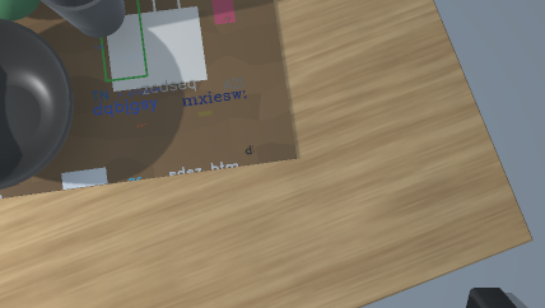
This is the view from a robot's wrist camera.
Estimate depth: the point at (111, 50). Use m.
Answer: It's roughly 0.437 m from the lens.
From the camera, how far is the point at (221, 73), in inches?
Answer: It's 17.5 in away.
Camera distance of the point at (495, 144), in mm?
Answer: Maybe 1237 mm.
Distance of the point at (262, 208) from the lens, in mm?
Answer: The point at (262, 208) sits about 433 mm away.
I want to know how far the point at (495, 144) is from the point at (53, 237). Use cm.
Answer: ~109.7 cm
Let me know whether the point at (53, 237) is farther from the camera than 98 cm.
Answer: no
